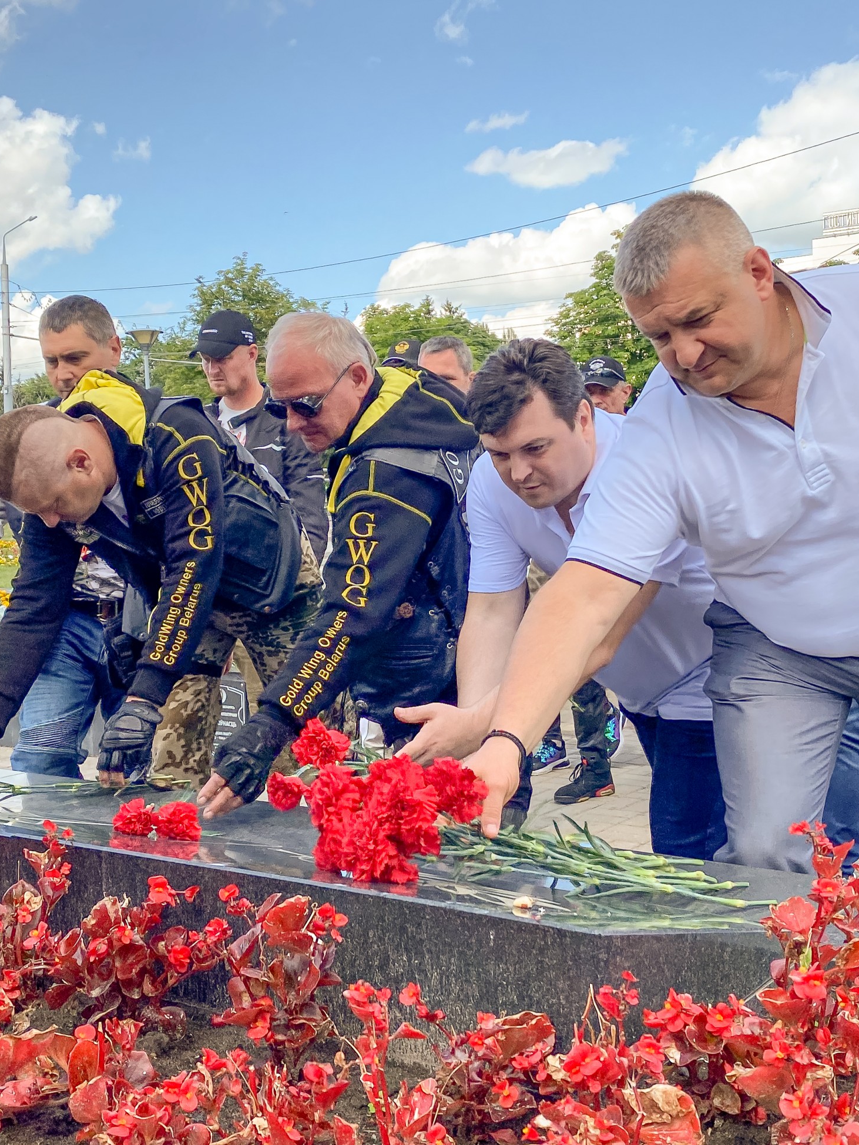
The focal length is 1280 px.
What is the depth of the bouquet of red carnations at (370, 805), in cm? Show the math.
Edges: (293, 752), (481, 808)
True size ≈ 35.6 cm
Size in the image = sqrt((481 - 293)^2 + (808 - 752)^2) = 196 px
Distance = focal length * true size / size in the image = 1280 * 35.6 / 196 = 232.5 cm
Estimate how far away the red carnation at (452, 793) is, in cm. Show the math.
Edges: (425, 767), (479, 816)
True size ≈ 12.8 cm
Size in the image = sqrt((479 - 425)^2 + (816 - 767)^2) = 73 px
Distance = focal length * true size / size in the image = 1280 * 12.8 / 73 = 224.4 cm
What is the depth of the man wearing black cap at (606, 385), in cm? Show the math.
Edges: (607, 356), (607, 412)
True size ≈ 31.3 cm
Size in the image = 412 - 356 = 56 px
Distance = focal length * true size / size in the image = 1280 * 31.3 / 56 = 715.4 cm
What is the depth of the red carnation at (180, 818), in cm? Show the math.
Edges: (152, 820), (199, 821)
True size ≈ 9.9 cm
Size in the image = sqrt((199 - 152)^2 + (821 - 820)^2) = 47 px
Distance = focal length * true size / size in the image = 1280 * 9.9 / 47 = 269.6 cm
